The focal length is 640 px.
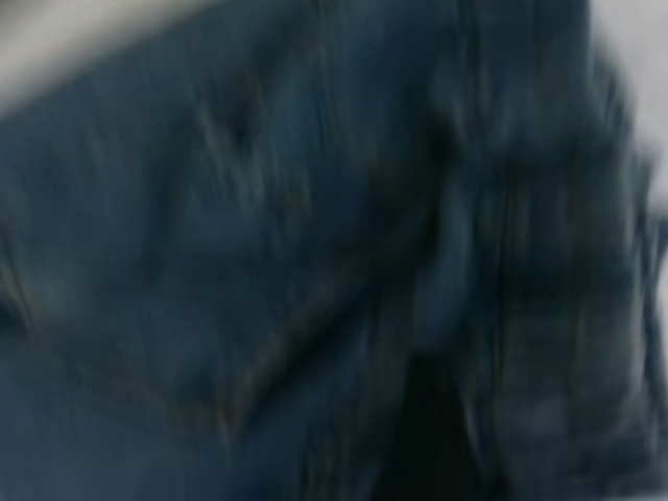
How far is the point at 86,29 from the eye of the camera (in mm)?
297

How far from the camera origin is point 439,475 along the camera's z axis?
0.277 feet

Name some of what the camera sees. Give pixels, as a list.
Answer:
- pants (262, 262)

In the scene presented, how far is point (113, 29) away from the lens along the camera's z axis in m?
0.298

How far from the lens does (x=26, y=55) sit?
0.291 meters
